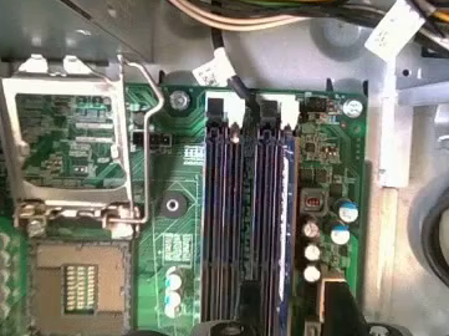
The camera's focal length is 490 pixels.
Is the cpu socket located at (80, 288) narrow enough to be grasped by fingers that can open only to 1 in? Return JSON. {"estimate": false}
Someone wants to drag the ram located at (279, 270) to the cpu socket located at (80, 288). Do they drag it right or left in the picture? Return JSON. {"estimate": "left"}
